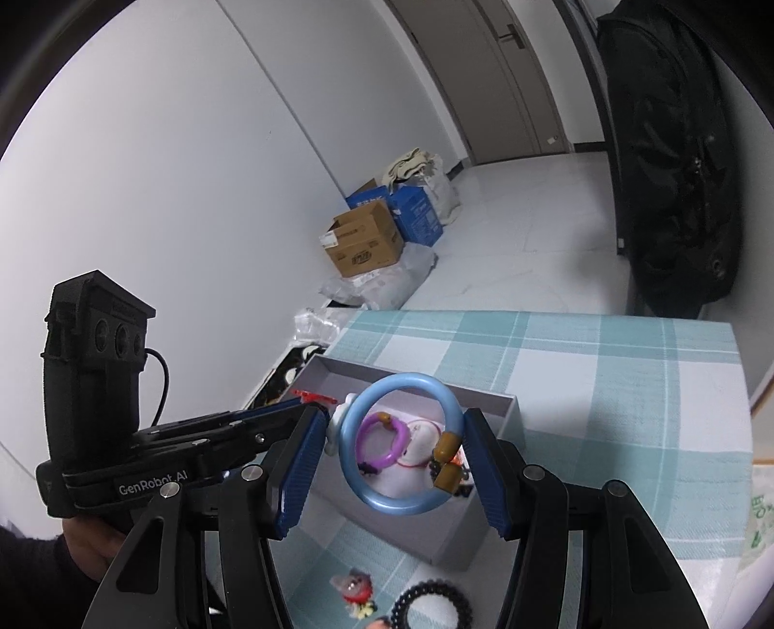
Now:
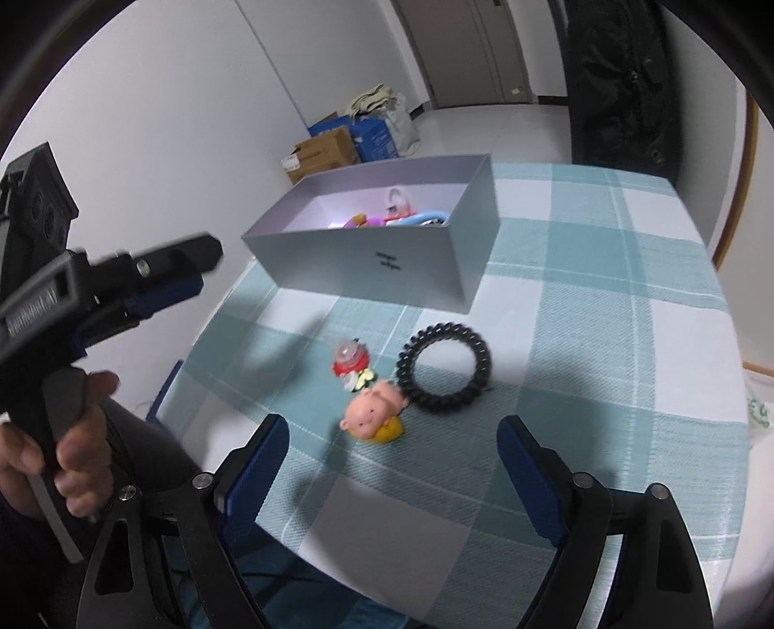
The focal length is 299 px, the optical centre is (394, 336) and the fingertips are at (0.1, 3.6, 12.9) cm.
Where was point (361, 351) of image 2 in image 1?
[363, 589]
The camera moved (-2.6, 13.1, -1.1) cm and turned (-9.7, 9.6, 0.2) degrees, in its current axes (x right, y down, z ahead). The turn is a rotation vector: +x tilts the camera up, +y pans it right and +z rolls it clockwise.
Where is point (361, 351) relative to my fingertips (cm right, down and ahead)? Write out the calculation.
In image 1: (363, 589)
Lens distortion: too large to triangulate
Depth ≈ 17.4 cm
Right of the camera = (x − centre x) × depth / focal length = (361 − 394) × 17.4 / 299 = -1.9 cm
Down from the camera = (y − centre y) × depth / focal length = (351 − 336) × 17.4 / 299 = 0.9 cm
From the fingertips = (right, down, depth) − fingertips = (-1.9, 0.9, 17.4) − (0.1, 3.6, 12.9) = (-2.0, -2.7, 4.5) cm
Would the fingertips close on that exact spot? no
